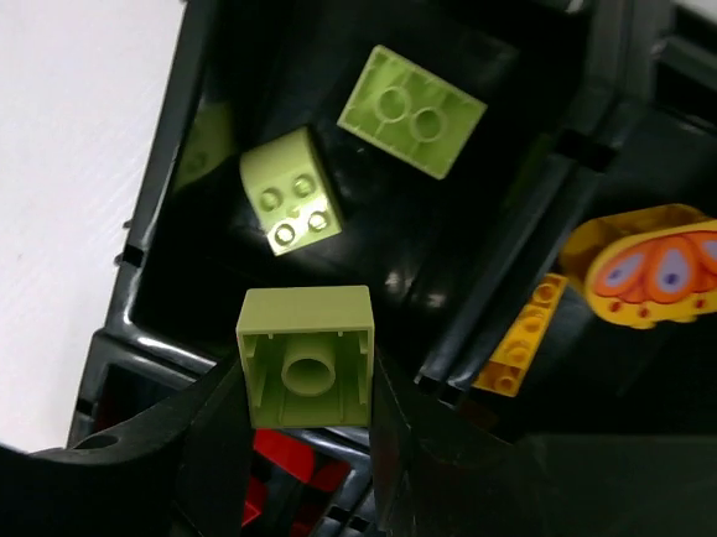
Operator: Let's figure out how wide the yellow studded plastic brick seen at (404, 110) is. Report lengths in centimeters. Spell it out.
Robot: Three centimetres.
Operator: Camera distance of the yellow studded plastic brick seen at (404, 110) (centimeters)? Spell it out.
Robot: Nineteen centimetres.
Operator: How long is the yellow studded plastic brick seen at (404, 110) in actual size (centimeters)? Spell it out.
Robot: Five centimetres.
